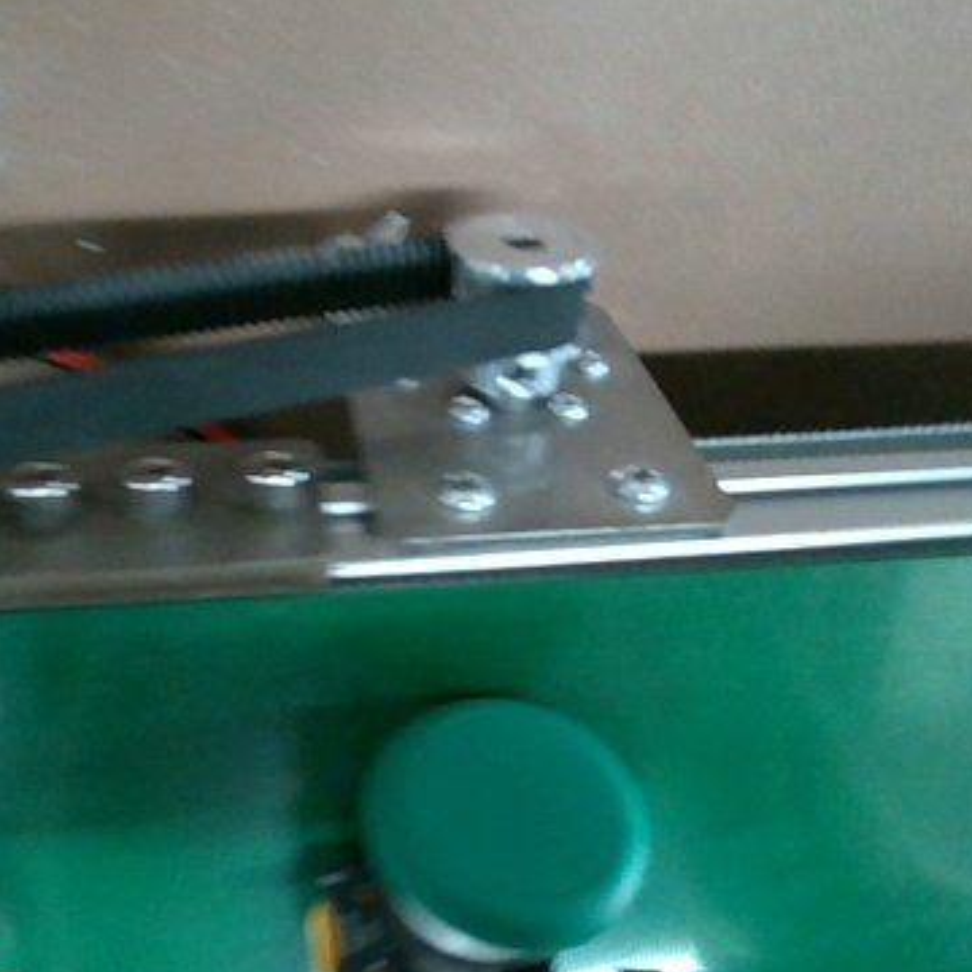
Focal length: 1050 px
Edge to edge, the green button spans 4.3 cm.
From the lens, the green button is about 15.2 cm away.
